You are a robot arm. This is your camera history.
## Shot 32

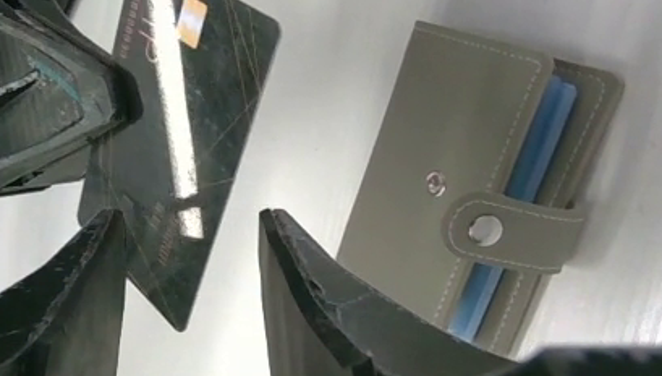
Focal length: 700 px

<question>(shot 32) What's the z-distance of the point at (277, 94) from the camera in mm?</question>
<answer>Roughly 365 mm</answer>
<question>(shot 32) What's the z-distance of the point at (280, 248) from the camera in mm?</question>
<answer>Roughly 118 mm</answer>
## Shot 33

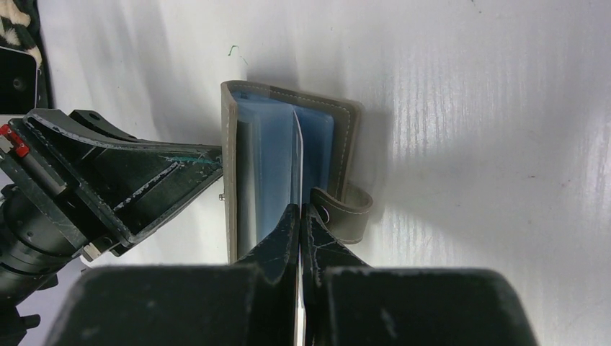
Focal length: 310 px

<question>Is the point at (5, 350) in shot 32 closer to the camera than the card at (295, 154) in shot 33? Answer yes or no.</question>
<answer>Yes</answer>
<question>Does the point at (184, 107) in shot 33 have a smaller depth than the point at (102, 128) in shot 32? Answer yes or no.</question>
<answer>No</answer>
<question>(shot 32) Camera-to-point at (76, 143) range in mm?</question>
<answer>Roughly 189 mm</answer>
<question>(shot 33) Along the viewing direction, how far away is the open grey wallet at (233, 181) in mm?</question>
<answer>Roughly 152 mm</answer>
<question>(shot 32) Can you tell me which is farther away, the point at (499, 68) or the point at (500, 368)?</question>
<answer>The point at (499, 68)</answer>
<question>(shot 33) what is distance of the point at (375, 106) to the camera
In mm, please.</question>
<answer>Roughly 142 mm</answer>
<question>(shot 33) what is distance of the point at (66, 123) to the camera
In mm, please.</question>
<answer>Roughly 192 mm</answer>
